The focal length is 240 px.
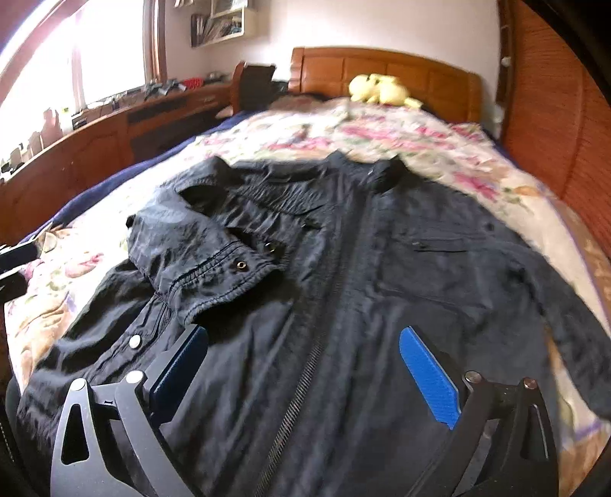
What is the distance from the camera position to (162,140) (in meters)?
1.045

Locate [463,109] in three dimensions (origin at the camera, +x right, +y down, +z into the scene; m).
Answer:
(1.075, -0.979, 1.121)

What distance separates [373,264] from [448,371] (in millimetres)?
163

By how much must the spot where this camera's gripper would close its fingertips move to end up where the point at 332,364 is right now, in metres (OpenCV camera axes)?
(0.018, 0.039, 0.021)

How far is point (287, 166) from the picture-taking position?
39.2 cm

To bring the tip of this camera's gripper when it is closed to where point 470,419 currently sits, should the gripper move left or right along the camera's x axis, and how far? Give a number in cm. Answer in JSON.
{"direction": "right", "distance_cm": 4.5}

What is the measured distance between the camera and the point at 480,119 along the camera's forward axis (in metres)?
1.097

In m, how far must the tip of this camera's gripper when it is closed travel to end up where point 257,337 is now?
0.058

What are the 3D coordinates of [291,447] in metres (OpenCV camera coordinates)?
(-0.008, 0.116, 0.108)

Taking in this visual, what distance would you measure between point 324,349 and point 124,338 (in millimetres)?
173

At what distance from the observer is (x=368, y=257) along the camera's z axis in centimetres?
23.4

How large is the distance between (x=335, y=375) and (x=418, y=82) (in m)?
1.761

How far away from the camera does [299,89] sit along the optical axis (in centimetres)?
147.8

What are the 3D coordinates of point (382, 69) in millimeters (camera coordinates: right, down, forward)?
(539, -1271, 1208)

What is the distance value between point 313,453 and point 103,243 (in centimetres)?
39.1

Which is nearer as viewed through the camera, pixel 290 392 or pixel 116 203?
pixel 290 392

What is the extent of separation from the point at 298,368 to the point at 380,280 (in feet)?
0.354

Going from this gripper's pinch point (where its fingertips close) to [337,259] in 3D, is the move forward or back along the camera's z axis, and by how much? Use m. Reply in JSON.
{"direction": "forward", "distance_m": 0.106}

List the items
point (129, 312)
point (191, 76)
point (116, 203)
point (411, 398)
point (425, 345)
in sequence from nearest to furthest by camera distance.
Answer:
point (425, 345) < point (411, 398) < point (129, 312) < point (116, 203) < point (191, 76)

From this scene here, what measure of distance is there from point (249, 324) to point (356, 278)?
0.102 metres

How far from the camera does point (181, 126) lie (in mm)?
1118

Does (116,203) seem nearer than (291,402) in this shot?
No

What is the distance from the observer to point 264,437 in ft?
0.369

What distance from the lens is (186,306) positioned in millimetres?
159

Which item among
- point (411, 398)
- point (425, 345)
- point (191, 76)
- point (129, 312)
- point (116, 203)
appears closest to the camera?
point (425, 345)

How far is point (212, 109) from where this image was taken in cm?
124.9
